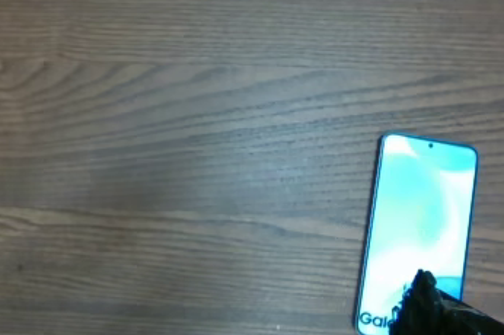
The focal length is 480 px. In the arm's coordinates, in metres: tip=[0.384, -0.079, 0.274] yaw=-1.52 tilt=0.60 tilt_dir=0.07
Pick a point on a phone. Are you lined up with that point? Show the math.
Phone: pixel (427, 168)
Going straight down, the gripper lands at: (187, 236)
Offset right in the picture ~ 0.186 m
Offset up in the picture ~ 0.055 m
Picture right, in the arm's axes = (cos(yaw), sin(yaw)) = (cos(-1.52), sin(-1.52)) = (0.051, -0.999)
Picture up, in the arm's axes = (-sin(yaw), cos(yaw)) = (0.999, 0.051)
Move = offset right * picture right + offset up * picture up = 0.186 * (0.051, -0.999) + 0.055 * (0.999, 0.051) = (0.064, -0.183) m
Target = tip + move = (0.384, -0.079) + (0.064, -0.183) = (0.448, -0.262) m
Distance to move = sqrt(0.064**2 + (-0.183)**2) = 0.194 m
Lined up (within 0.02 m)? 0.194 >= 0.02, so no
